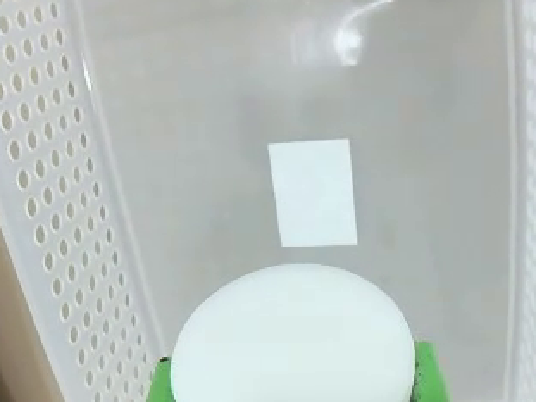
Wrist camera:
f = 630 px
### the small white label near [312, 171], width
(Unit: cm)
~3.6 cm

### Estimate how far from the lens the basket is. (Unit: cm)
~25.5 cm

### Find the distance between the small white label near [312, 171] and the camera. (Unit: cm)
~27.7 cm

